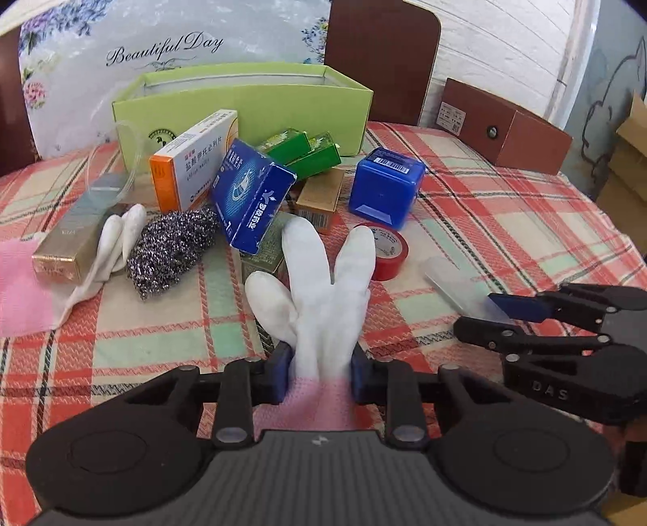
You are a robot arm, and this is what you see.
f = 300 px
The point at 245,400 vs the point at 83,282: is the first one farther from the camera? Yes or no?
No.
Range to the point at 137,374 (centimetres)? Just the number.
14.3
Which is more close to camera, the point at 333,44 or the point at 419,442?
point at 419,442
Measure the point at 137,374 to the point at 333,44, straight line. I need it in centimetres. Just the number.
48.3
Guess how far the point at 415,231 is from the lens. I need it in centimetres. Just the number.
27.3
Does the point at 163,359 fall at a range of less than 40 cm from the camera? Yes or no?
Yes.
